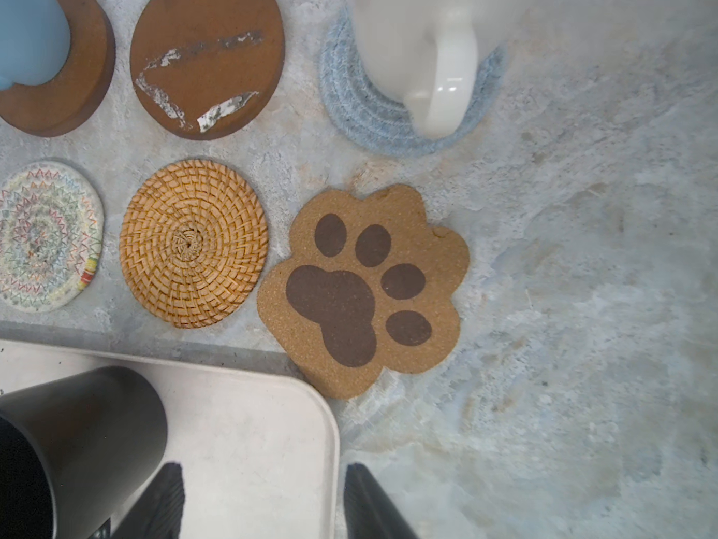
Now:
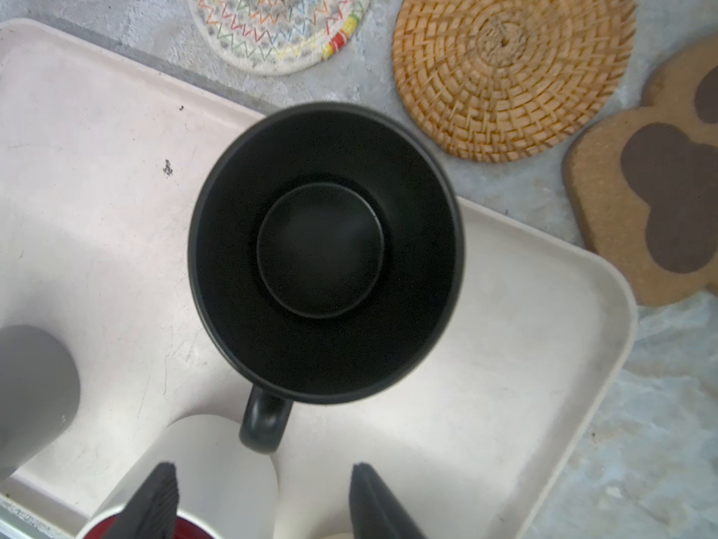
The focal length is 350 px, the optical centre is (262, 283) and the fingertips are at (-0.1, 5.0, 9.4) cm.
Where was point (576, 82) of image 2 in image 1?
[240, 256]
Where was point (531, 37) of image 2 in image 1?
[203, 235]
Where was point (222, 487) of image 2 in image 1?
out of view
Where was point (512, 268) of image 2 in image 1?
[249, 398]
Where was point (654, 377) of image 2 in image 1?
[388, 450]
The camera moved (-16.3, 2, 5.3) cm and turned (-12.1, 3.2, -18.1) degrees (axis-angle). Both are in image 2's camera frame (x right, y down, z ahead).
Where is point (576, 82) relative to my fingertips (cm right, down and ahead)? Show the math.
Match in image 1: (240, 256)
Lens distortion: small
With the camera's turn undone = (240, 256) rotated by (12.1, -3.2, 18.1) degrees = (241, 171)
Disparity in x = 241 - 576 = -335 px
Pixels from centre = 241 - 262 = -21 px
Depth = (focal length × move right - pixels from centre × move ahead) / disparity = (350 × (-16.3) - (-21) × 5.3) / (-335) = (-5705 - (-111.3)) / (-335) = -5593.7 / (-335) = 16.7 cm
Right of the camera ≈ 15.1 cm
Down from the camera ≈ -9.0 cm
From the fingertips = (right, down, depth) - fingertips = (15.1, -9.0, 16.7) - (-0.1, 5.0, 9.4) = (15.2, -14.0, 7.3) cm
Would the fingertips close on that exact spot? no
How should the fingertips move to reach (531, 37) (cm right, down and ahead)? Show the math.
Match in image 1: (203, 235)
Lens distortion: small
With the camera's turn undone = (203, 235) rotated by (12.1, -3.2, 18.1) degrees = (210, 136)
Disparity in x = 210 - 531 = -321 px
Pixels from centre = 210 - 262 = -52 px
Depth = (focal length × move right - pixels from centre × move ahead) / disparity = (350 × (-16.3) - (-52) × 5.3) / (-321) = (-5705 - (-275.6)) / (-321) = -5429.4 / (-321) = 16.9 cm
Right of the camera ≈ 13.1 cm
Down from the camera ≈ -11.2 cm
From the fingertips = (right, down, depth) - fingertips = (13.1, -11.2, 16.9) - (-0.1, 5.0, 9.4) = (13.2, -16.2, 7.5) cm
Would the fingertips close on that exact spot? no
